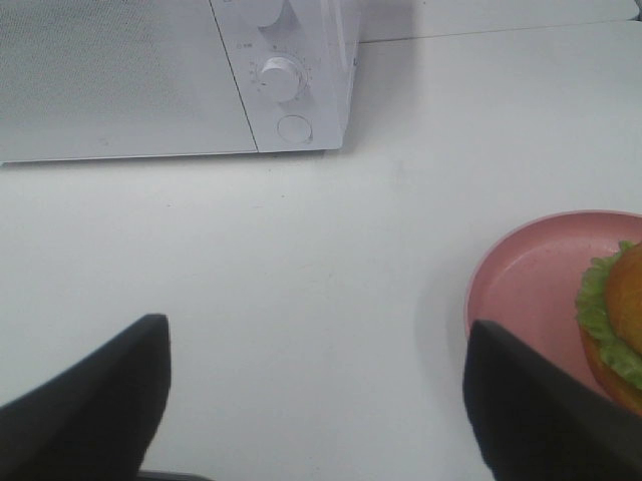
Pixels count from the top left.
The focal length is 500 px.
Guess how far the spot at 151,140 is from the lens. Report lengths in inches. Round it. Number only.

21

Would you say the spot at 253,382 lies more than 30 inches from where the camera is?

no

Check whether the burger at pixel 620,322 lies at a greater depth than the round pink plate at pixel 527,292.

no

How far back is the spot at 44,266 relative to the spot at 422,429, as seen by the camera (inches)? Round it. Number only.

6

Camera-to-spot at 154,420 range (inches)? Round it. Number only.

4

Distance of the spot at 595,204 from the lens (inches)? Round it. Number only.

17

